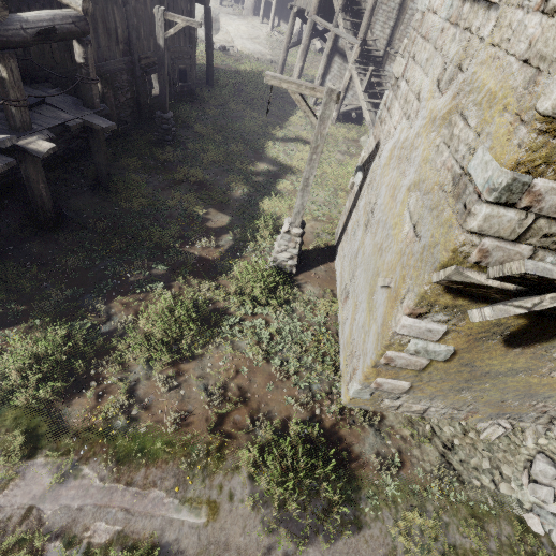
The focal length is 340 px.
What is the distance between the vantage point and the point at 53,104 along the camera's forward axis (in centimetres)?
944

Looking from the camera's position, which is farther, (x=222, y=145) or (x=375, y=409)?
(x=222, y=145)

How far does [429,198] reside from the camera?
4837 millimetres

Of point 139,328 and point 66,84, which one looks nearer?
point 139,328

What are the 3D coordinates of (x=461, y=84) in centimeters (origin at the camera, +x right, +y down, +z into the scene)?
(258, -274, 448)

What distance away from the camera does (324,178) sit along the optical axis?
48.4 feet

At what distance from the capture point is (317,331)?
336 inches

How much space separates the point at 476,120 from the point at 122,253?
910 centimetres

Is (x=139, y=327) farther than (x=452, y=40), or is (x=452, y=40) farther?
(x=139, y=327)

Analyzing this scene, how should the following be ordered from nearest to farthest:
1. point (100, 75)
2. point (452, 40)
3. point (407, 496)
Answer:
point (452, 40)
point (407, 496)
point (100, 75)

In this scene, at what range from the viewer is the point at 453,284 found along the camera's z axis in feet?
13.3

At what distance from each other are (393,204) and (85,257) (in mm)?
8059

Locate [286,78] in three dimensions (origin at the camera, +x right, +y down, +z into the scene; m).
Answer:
(0.17, -3.99, 6.56)

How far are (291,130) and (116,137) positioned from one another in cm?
851

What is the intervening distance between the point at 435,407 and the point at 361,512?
7.92ft

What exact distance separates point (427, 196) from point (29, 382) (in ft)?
25.9

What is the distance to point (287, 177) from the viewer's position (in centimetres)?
1450

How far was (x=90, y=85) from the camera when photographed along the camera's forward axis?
31.2ft

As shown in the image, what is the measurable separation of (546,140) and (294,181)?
38.2 ft

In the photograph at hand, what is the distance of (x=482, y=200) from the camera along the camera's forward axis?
11.9 feet

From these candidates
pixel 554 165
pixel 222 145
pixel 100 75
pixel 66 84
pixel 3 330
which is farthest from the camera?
pixel 222 145

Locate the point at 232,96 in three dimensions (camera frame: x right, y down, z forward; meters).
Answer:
(-2.47, -10.08, 18.40)

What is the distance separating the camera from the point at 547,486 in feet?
20.5
